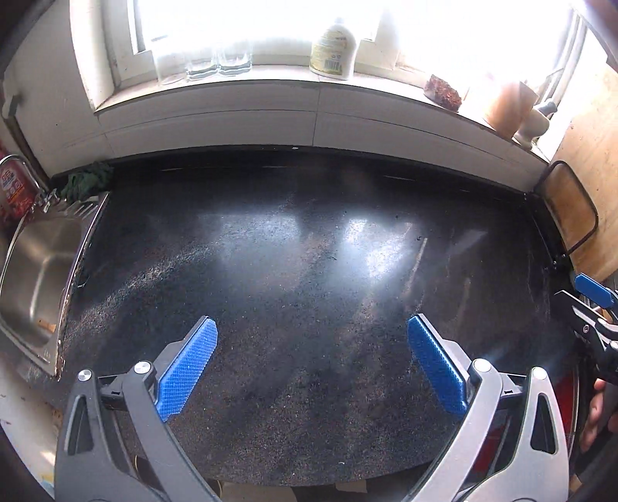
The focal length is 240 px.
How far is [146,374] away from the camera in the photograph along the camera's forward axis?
58mm

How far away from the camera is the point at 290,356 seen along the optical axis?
0.27 meters

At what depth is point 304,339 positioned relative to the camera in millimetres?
284

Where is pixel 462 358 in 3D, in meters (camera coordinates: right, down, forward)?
(0.057, 0.041, 0.069)

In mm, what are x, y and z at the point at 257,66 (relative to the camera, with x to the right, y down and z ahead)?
(-97, -339, 332)

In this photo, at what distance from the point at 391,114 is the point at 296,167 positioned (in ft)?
0.69

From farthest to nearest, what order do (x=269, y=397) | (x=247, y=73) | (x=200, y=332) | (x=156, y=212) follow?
(x=156, y=212) → (x=247, y=73) → (x=269, y=397) → (x=200, y=332)

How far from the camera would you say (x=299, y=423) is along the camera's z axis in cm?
22.7

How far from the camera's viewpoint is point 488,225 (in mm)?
433

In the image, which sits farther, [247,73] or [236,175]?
[236,175]

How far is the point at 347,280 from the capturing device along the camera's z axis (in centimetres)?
33.2

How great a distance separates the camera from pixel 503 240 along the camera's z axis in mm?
418

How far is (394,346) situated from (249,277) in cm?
21.9

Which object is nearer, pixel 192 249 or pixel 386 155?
pixel 192 249

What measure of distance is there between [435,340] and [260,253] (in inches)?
11.31

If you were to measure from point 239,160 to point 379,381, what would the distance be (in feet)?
1.44

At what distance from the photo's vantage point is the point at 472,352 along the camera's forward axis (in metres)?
0.28
